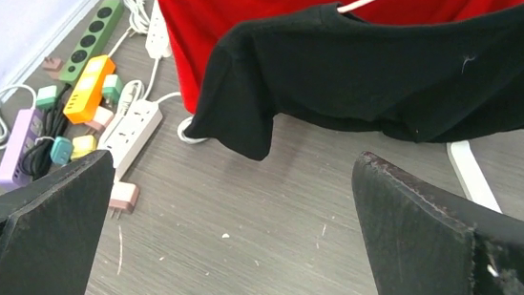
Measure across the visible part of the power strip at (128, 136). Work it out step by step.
True size ≈ 5.9 cm
Edge pixels: (115, 128), (142, 146)
Size in pixels = √((142 − 115)² + (146 − 128)²) = 32 px
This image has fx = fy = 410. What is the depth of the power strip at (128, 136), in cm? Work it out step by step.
Distance = focal length × true size / size in pixels = 410 × 5.9 / 32 = 75.6 cm
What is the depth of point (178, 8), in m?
0.49
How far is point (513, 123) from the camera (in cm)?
48.2
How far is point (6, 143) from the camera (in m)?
0.82
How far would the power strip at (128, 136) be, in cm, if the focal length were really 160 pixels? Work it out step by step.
Distance = focal length × true size / size in pixels = 160 × 5.9 / 32 = 29.5 cm
